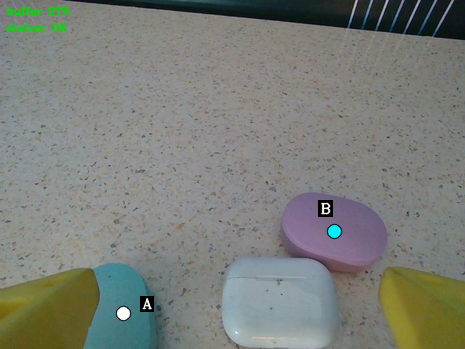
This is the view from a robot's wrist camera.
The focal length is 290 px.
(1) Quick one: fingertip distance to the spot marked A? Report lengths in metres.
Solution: 0.075
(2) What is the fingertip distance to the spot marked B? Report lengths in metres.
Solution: 0.087
